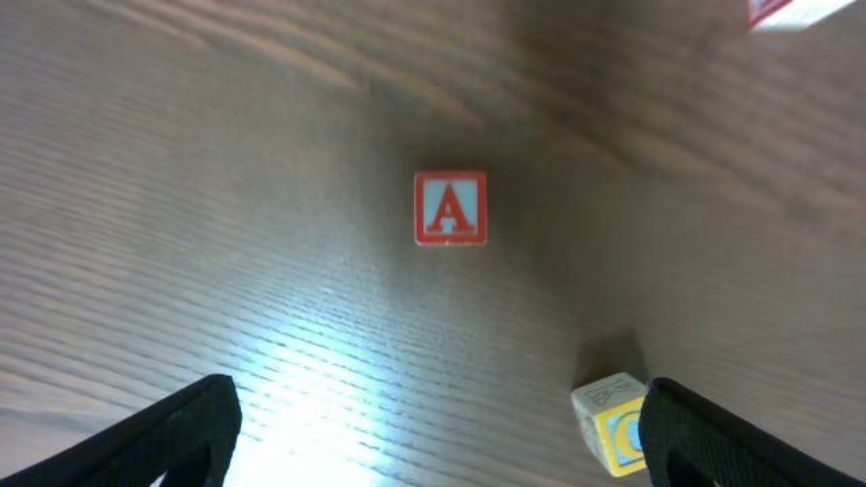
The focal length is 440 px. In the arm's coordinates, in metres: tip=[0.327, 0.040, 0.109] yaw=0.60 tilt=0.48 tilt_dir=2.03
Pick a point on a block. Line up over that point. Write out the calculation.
Block: at (449, 191)
Where the gripper would land: (418, 318)
Gap right in the image ≈ 0.012 m
Gap up in the image ≈ 0.057 m
Image right, in the arm's axes = (cos(yaw), sin(yaw)) = (cos(0.60), sin(0.60)) = (0.825, 0.565)
Image up, in the arm's axes = (-sin(yaw), cos(yaw)) = (-0.565, 0.825)
Move = gap right * image right + gap up * image up = 0.012 * (0.825, 0.565) + 0.057 * (-0.565, 0.825) = (-0.022, 0.054) m
Goal = tip + move = (0.327, 0.040) + (-0.022, 0.054) = (0.305, 0.094) m
Distance to move = sqrt((-0.022)^2 + 0.054^2) = 0.058 m
Lined up before the move (within 0.02 m)? 0.058 >= 0.02, so no
